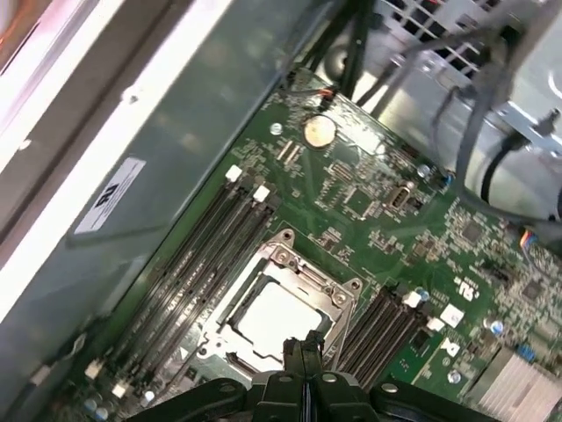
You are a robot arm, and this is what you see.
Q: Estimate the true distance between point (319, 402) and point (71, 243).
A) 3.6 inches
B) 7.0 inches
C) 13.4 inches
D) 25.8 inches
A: A
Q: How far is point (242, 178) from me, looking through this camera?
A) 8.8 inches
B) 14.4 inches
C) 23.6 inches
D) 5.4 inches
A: A
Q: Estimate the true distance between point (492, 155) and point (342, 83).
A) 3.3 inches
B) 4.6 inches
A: B
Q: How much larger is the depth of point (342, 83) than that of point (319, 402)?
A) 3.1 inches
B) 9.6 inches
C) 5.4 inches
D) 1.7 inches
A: C
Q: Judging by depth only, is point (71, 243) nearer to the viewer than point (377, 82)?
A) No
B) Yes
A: B
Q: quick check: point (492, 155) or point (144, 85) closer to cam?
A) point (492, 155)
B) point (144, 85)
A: B
